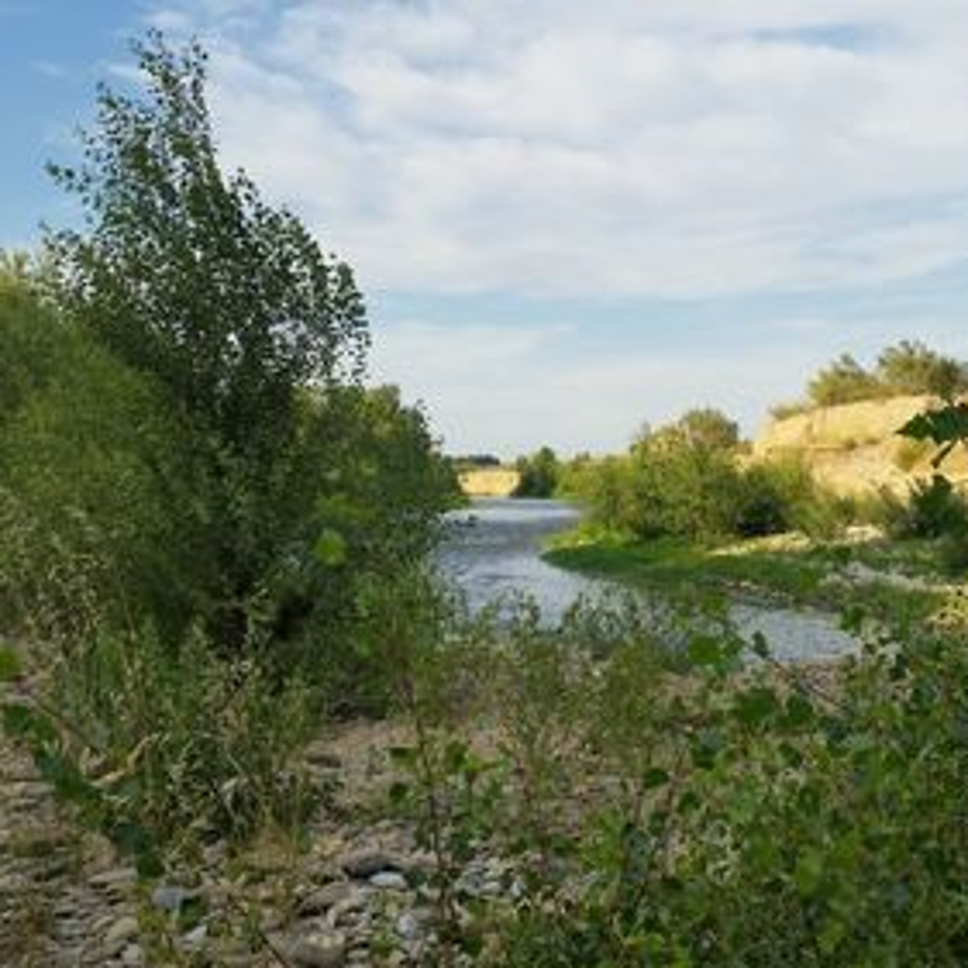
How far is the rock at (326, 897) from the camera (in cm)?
648.4
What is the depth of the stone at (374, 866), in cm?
702.7
